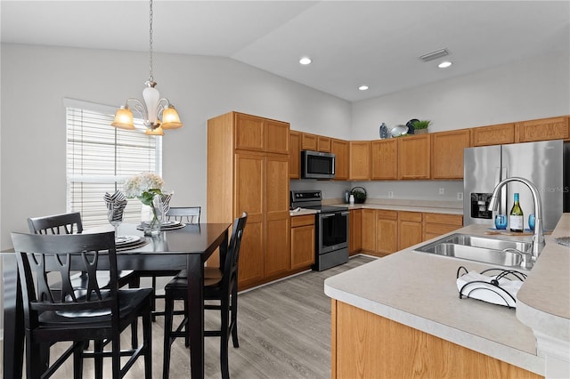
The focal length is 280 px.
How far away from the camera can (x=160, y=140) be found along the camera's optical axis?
332 cm

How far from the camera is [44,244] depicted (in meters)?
1.27

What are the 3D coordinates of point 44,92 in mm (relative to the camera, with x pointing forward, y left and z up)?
(2627, 2238, 898)

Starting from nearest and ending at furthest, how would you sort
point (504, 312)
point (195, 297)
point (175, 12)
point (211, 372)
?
point (504, 312) → point (195, 297) → point (211, 372) → point (175, 12)

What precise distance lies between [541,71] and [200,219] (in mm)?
4921

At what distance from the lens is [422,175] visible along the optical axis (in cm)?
457

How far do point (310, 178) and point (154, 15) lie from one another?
2.94m

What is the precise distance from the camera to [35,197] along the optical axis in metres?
2.60

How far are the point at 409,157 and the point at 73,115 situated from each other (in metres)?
4.60

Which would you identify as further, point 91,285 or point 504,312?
point 91,285

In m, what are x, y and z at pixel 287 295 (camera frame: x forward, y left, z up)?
(3.29, -0.03, -1.24)

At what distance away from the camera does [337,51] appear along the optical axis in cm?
365

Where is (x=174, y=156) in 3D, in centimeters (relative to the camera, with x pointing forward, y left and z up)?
(340, 133, 40)

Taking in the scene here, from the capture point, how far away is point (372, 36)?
3.26m

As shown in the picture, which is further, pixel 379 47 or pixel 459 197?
pixel 459 197

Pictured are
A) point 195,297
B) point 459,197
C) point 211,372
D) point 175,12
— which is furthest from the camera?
point 459,197

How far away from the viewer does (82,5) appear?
7.26 feet

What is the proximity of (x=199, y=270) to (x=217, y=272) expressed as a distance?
0.65 meters

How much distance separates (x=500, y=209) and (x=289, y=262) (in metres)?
2.60

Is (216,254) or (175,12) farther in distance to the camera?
(216,254)

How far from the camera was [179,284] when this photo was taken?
1.87 metres

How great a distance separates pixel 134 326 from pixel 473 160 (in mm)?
4128

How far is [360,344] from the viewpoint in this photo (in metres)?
0.92
